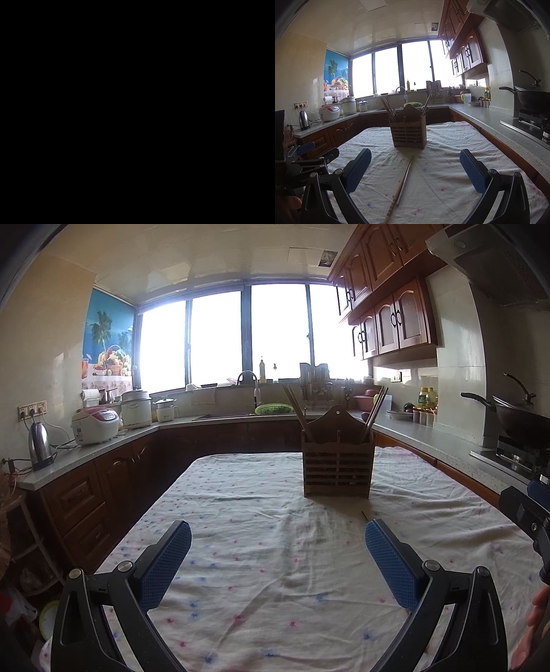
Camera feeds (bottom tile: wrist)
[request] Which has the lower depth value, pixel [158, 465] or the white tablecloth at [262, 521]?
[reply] The white tablecloth at [262, 521]
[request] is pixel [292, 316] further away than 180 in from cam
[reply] No
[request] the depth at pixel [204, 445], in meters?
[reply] 1.471 m
